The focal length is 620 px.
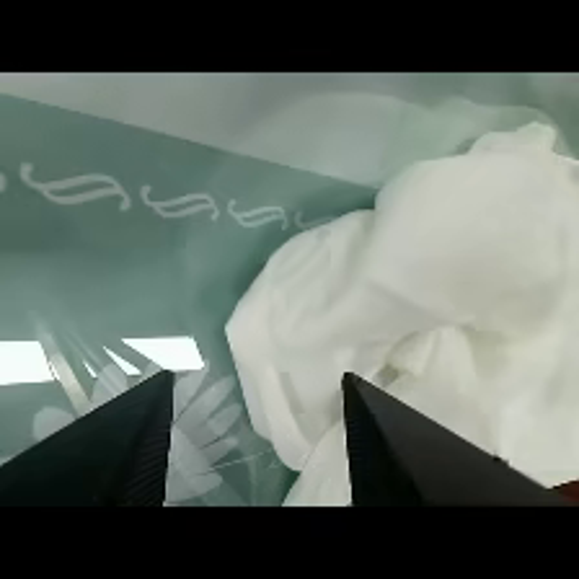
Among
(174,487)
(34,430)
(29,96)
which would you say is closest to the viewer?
(29,96)

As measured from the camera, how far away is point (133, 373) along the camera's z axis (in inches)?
8.40

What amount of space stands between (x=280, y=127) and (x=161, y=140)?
4.7 centimetres

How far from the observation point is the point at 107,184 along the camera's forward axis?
0.174 meters

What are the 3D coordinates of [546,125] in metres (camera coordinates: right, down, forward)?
(0.150, -0.094, 0.336)

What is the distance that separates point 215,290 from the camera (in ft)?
0.733

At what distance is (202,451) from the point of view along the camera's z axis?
0.866 feet

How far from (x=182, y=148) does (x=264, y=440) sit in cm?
15.6

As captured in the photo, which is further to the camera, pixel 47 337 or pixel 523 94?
pixel 523 94

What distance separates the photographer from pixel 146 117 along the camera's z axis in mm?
174

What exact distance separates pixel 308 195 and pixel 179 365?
3.15 inches

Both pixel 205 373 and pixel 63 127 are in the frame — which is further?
pixel 205 373

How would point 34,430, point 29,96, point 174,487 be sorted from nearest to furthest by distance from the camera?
point 29,96 < point 34,430 < point 174,487

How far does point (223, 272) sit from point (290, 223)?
0.034 m

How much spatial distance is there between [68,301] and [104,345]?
2.3 cm

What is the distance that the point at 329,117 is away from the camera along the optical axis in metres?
0.224

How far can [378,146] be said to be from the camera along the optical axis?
9.86 inches

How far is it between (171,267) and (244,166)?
0.135 feet

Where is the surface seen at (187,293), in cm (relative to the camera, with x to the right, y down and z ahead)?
(-2.8, -0.2, 21.4)

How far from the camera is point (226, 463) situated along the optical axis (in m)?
0.281

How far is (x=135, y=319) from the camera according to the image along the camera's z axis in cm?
20.3

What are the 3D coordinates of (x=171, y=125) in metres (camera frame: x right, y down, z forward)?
(-0.028, -0.051, 0.180)

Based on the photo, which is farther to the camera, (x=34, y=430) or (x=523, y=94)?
(x=523, y=94)
